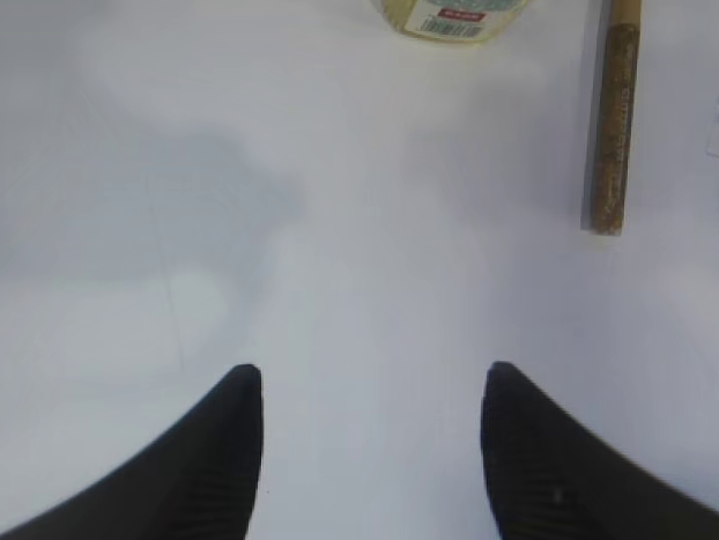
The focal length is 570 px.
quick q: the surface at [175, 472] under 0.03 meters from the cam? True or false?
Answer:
false
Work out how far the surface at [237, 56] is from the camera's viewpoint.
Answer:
From the lens, the surface at [237, 56] is about 0.253 meters away.
